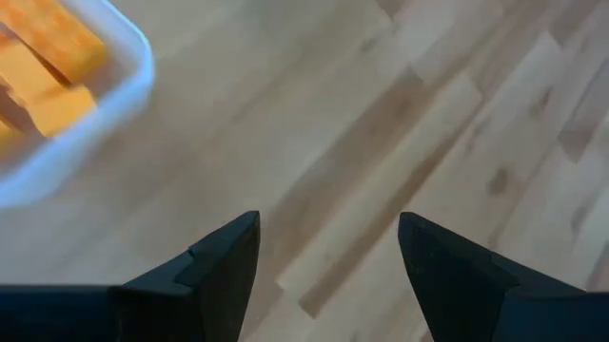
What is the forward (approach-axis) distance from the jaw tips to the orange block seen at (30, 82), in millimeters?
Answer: 85 mm
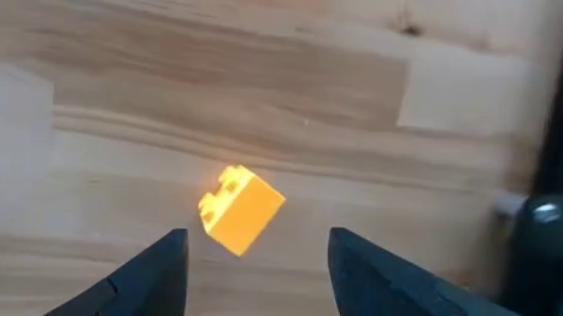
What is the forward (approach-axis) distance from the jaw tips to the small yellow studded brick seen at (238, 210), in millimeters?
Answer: 54 mm
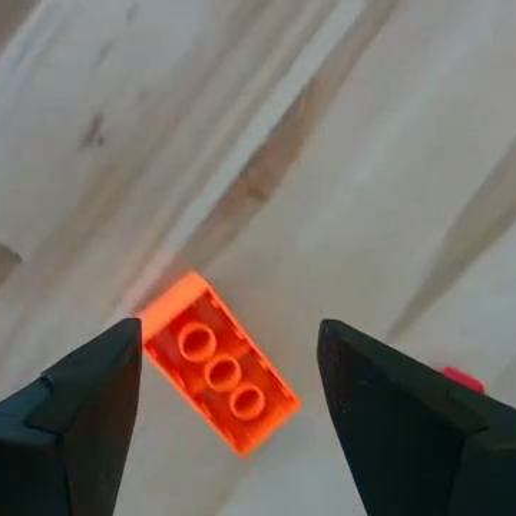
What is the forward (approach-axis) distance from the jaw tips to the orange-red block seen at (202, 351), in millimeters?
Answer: 48 mm
